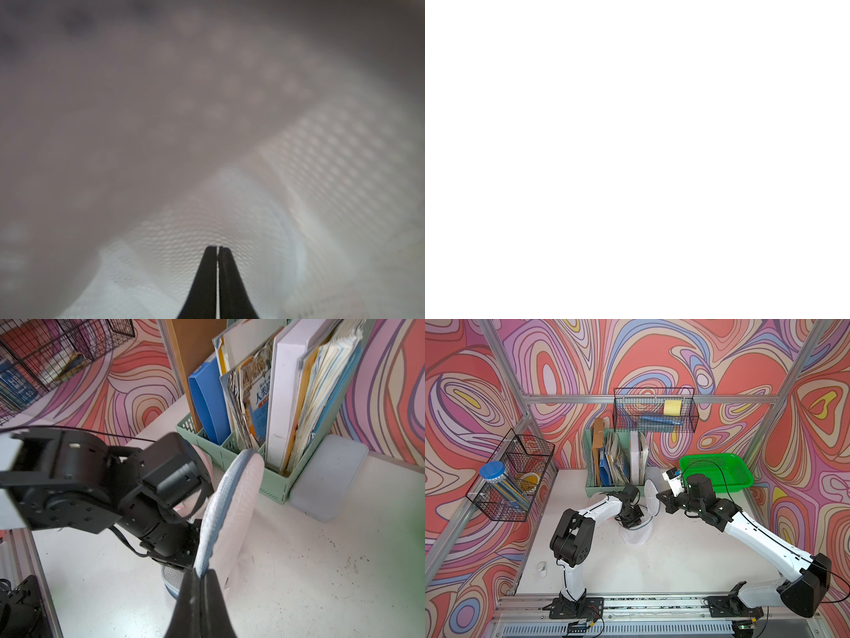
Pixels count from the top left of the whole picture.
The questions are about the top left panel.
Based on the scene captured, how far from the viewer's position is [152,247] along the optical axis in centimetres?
13.5

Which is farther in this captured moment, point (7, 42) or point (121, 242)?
point (121, 242)

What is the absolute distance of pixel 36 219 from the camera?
9.4 cm

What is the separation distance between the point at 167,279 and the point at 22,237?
10.4cm

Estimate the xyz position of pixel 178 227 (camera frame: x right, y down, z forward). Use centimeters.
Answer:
(-2.5, 4.9, 13.8)

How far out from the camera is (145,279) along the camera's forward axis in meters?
0.146

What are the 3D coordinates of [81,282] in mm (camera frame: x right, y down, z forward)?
(-87, 76, 121)

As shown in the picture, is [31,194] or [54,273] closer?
[31,194]

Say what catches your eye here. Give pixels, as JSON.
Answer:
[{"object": "inner mesh", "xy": [182, 226]}]

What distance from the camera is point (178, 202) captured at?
126 mm

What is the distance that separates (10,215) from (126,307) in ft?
0.375

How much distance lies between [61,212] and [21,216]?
16mm

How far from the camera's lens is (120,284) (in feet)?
0.449

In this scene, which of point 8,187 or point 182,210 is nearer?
point 8,187

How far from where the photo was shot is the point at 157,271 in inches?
5.83

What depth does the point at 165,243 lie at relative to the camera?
13.9 cm

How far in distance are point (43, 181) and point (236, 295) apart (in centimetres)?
9.8

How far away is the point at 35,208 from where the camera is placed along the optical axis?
0.091 metres
